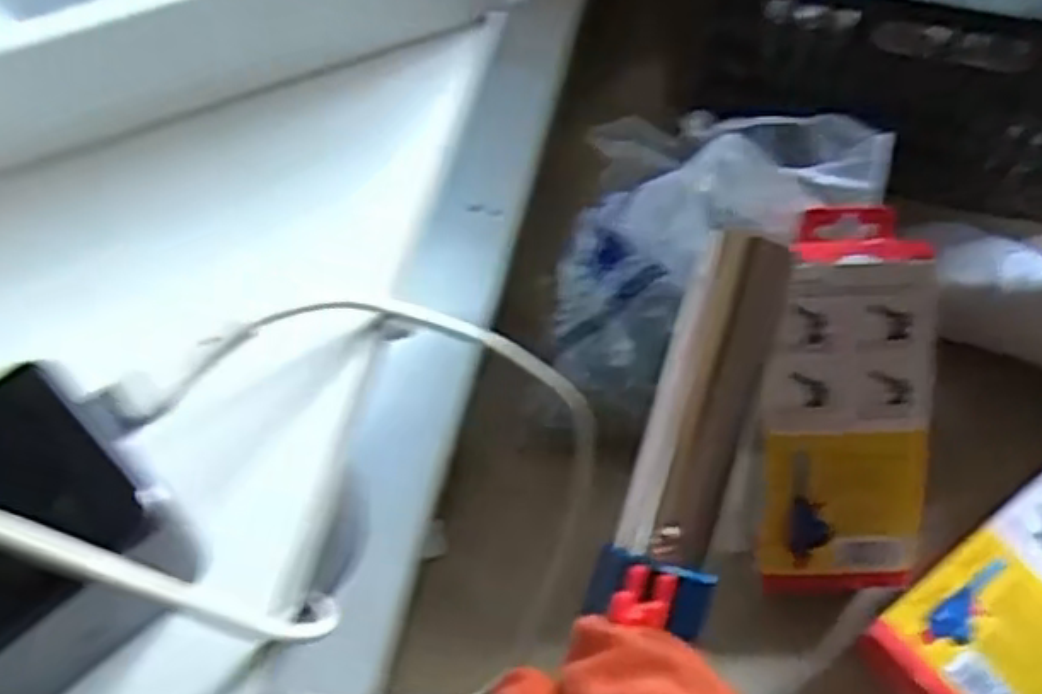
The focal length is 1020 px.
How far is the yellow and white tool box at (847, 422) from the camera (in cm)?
55.3
